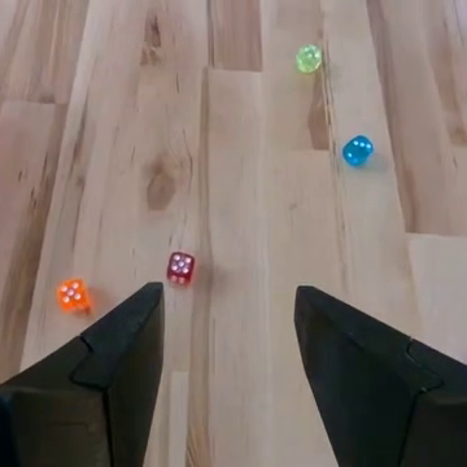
<question>If the camera were level and pointing due south, would the green die at (309, 59) be toward the east or west?
[A] east
[B] west</question>
<answer>B</answer>
<question>If the camera pans steadily, which direction, left or right, makes the green die at (309, 59) drop out of view soonest?
[A] right
[B] left</question>
<answer>B</answer>
<question>To blur out the blue die at (357, 151) for privacy, which half of the image should I blur, right or left?
[A] left
[B] right</question>
<answer>B</answer>
<question>Ranking the objects by how close they appear to the image's bottom edge, closest first, does the orange die at (73, 297) rank above the blue die at (357, 151)?
[A] yes
[B] no</question>
<answer>A</answer>
<question>For a person standing opposite the camera and facing it, which side of the dark red die at (179, 267) is the blue die at (357, 151) on from their point of view, right or left?
[A] left
[B] right</question>
<answer>A</answer>
